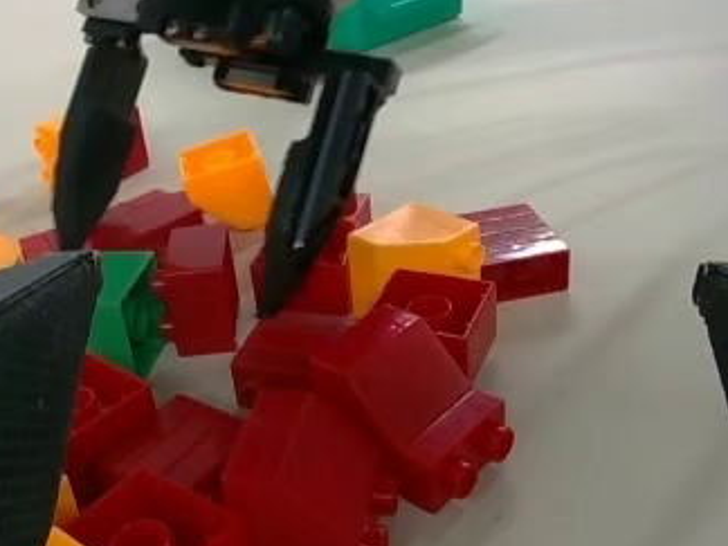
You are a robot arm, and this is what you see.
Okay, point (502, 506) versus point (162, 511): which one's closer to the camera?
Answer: Point (162, 511) is closer to the camera.
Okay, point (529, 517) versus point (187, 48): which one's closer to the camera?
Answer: Point (529, 517) is closer to the camera.
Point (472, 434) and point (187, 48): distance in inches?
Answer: My estimate is 5.8 in.
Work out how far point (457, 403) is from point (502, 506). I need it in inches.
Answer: That's roughly 1.1 in.
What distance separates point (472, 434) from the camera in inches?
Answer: Somewhere near 8.7 in.
